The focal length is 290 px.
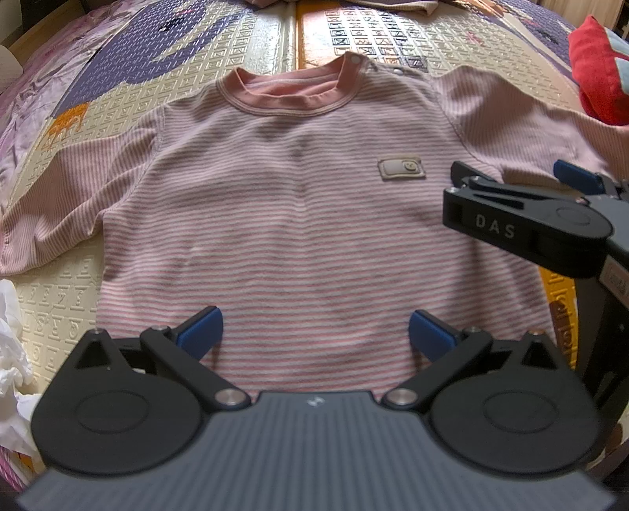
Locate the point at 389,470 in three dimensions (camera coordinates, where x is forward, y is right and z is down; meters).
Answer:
(0.039, 0.013, 0.040)

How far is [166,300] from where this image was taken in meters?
0.159

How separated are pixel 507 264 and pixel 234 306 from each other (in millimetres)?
166

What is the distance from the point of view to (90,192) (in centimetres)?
19.7

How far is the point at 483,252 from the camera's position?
15.9cm

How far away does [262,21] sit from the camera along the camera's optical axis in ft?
1.043

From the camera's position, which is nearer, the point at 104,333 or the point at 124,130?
the point at 104,333

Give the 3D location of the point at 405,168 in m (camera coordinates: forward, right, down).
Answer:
(0.191, 0.062, -0.052)

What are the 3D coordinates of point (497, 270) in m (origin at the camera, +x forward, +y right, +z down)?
(0.153, 0.111, 0.016)

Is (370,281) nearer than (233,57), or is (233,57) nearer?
(370,281)

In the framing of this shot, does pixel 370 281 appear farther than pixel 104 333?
Yes

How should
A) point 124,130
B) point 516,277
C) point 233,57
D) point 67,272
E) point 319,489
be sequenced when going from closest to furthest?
point 319,489 < point 516,277 < point 67,272 < point 124,130 < point 233,57

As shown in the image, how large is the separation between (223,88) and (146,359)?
0.739ft

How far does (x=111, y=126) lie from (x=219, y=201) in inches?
7.60

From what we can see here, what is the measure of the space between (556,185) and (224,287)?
26.5cm

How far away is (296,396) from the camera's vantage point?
6.2 centimetres

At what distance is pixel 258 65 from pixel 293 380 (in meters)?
0.288

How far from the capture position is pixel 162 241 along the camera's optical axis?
0.174 meters

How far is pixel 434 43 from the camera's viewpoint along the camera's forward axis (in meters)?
0.276

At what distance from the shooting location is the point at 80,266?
0.568 feet

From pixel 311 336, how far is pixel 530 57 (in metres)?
0.470

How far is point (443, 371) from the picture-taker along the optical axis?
0.069 m

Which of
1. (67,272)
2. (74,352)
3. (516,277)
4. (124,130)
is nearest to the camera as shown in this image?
(74,352)
